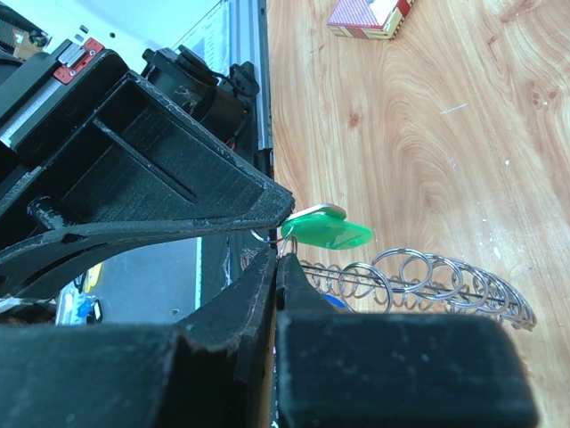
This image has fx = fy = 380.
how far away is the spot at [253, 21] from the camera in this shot About 59.9 cm.
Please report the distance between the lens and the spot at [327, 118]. About 43.1 cm.
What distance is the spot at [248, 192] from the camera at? About 14.6 cm.
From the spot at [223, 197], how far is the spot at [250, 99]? About 40.4 cm.
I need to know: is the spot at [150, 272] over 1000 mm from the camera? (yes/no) No.
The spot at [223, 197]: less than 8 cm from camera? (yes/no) No.
